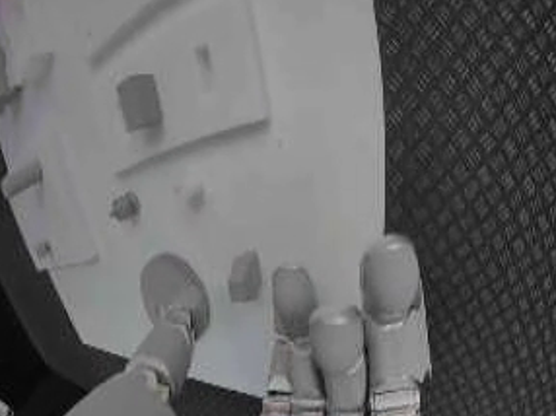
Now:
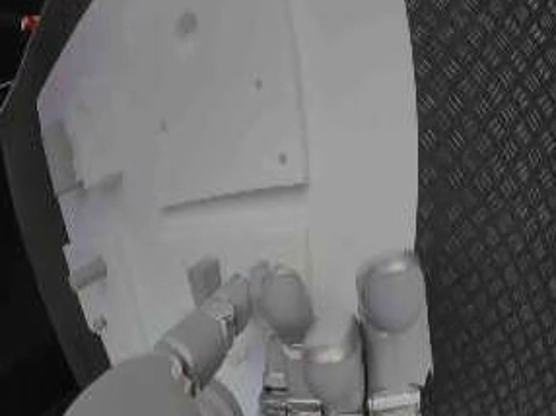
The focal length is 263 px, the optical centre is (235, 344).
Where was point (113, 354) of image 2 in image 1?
[64, 288]
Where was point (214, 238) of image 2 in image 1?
[146, 61]
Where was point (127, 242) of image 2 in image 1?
[61, 130]
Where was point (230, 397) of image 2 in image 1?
[182, 269]
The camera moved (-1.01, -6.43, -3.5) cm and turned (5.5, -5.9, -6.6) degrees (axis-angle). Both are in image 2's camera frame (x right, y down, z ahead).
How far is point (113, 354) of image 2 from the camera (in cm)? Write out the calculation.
Same point in image 1: (64, 288)
Lens distortion: too large to triangulate
Depth: about 35.4 cm
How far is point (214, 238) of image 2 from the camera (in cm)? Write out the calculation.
Same point in image 1: (146, 61)
Lens distortion: too large to triangulate
Depth: about 15.7 cm
